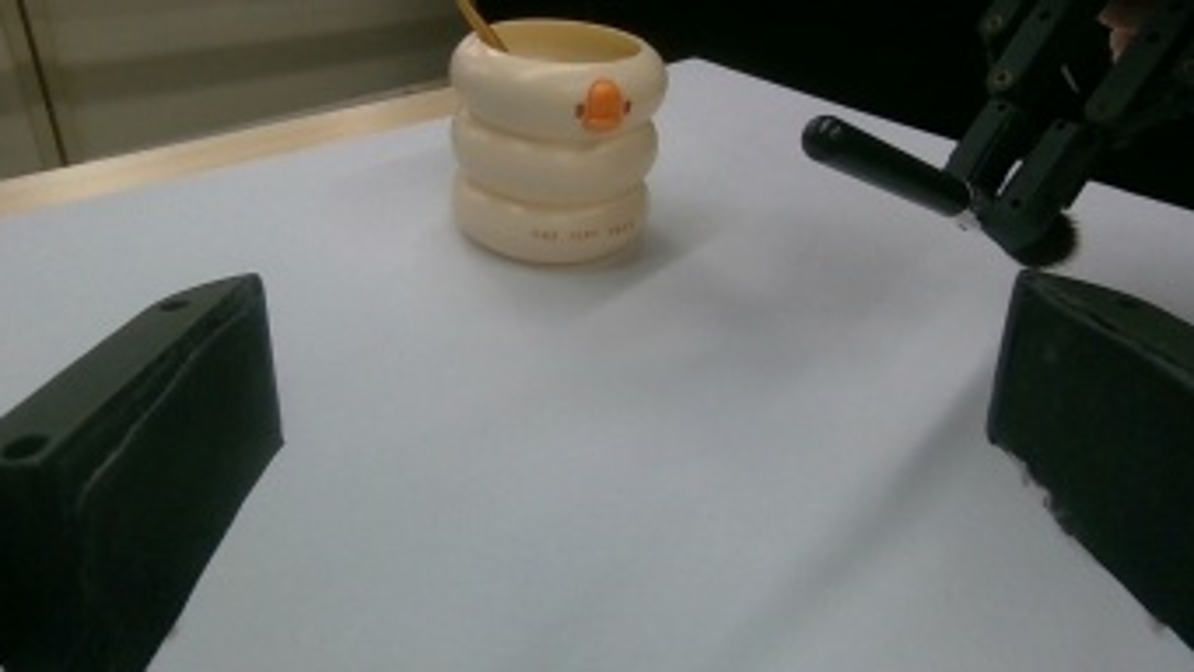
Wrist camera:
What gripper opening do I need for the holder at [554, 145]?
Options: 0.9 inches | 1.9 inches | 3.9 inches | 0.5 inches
3.9 inches
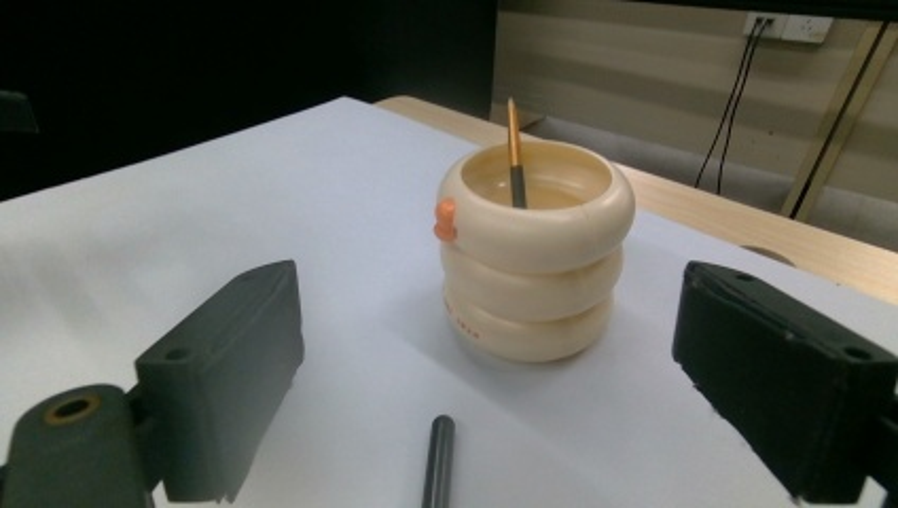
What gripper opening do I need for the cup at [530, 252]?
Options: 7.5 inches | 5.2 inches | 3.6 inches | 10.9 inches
3.6 inches
